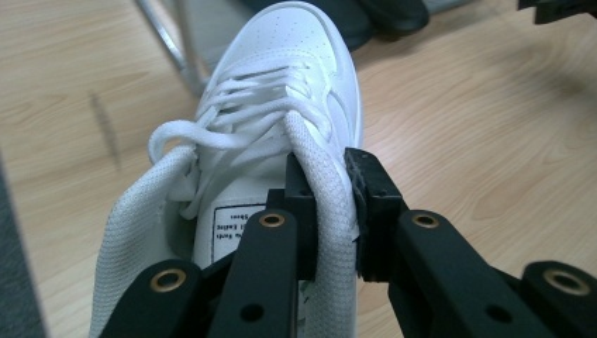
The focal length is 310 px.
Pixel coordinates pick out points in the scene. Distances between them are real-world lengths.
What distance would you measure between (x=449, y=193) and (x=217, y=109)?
0.795ft

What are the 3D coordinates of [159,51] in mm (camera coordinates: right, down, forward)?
(-139, -118, 307)

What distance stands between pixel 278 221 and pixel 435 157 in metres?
0.270

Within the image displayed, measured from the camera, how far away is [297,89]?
11.4 cm

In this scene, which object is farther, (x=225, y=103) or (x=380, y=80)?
(x=380, y=80)

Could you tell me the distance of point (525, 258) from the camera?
0.875 feet

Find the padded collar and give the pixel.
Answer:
(331, 211)

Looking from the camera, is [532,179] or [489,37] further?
[489,37]

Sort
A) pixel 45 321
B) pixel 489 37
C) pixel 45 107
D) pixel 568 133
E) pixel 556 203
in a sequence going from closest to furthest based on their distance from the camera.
1. pixel 45 321
2. pixel 45 107
3. pixel 556 203
4. pixel 568 133
5. pixel 489 37

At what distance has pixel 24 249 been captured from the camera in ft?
0.663

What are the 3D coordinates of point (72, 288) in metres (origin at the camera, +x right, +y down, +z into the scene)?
(-0.146, 0.078, 0.196)

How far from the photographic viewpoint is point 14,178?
0.223 m

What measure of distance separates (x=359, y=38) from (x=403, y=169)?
0.476ft

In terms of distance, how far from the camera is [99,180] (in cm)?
23.3

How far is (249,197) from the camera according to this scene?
12.0cm

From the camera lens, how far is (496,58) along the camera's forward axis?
15.94 inches

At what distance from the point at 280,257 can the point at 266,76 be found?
0.081m

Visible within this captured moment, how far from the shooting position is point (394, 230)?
80 mm
